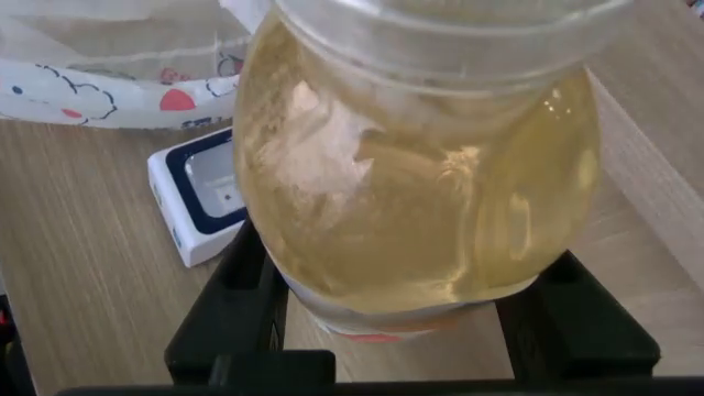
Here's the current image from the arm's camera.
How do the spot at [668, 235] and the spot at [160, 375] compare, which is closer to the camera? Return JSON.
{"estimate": "spot at [668, 235]"}
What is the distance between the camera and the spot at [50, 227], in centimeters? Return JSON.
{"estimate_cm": 28.6}
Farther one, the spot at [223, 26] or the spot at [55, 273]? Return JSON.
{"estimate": "spot at [223, 26]"}
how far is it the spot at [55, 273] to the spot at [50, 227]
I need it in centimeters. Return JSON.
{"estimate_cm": 3.9}
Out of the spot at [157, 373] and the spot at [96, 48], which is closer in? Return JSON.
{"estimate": "spot at [157, 373]"}
